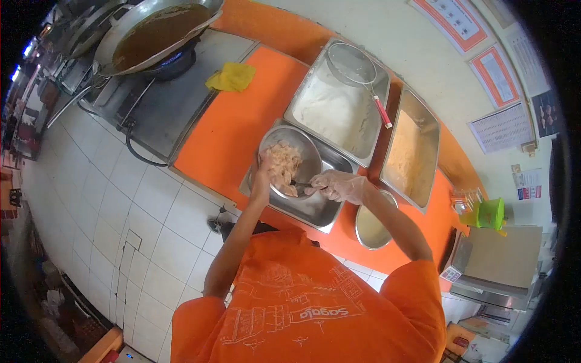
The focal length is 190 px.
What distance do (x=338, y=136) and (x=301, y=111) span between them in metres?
0.176

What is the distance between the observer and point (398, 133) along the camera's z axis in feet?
2.469

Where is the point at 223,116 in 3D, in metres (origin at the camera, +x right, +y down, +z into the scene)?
(-0.203, -0.236, 0.640)

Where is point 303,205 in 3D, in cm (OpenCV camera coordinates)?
(9.1, 9.0, 67.3)

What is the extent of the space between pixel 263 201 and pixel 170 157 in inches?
17.14

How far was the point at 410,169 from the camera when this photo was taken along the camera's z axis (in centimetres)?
75.1

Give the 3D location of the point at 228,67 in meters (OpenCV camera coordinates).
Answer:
(-0.206, -0.470, 0.648)

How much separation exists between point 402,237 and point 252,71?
771 millimetres

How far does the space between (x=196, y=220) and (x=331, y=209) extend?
1154mm

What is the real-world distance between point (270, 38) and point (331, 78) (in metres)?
0.417

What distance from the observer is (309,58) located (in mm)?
836

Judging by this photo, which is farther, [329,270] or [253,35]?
[253,35]

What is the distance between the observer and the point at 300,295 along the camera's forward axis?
278mm

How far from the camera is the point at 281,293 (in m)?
0.301

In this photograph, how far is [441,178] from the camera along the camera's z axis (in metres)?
0.794

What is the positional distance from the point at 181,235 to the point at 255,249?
3.800 feet

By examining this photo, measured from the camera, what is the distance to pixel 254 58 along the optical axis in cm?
68.7

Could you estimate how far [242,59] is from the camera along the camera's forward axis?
0.686m

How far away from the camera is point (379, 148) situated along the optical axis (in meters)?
0.694
